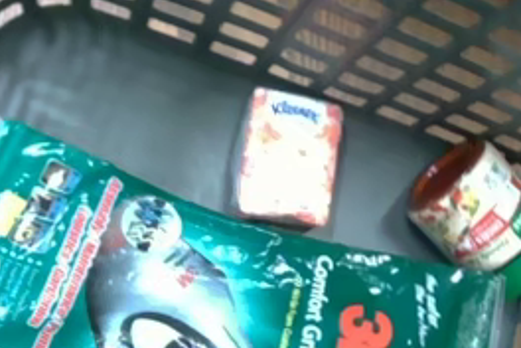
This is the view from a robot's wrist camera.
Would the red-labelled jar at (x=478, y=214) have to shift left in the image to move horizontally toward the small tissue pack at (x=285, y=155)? yes
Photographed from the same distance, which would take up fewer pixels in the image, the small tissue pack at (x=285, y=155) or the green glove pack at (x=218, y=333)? the small tissue pack
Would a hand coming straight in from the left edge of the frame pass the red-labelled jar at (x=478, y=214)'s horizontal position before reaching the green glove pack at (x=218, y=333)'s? no
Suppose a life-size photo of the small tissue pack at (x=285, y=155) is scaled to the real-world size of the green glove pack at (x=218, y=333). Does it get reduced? no
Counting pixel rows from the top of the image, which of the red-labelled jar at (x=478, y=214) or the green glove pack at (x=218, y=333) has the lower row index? the red-labelled jar
